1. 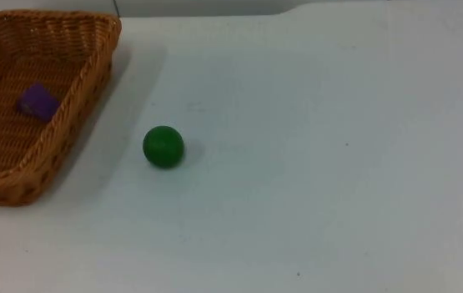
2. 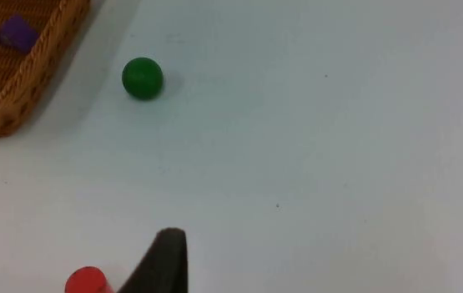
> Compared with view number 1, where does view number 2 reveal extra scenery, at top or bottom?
bottom
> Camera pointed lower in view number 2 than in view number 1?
yes
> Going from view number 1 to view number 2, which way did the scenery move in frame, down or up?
up
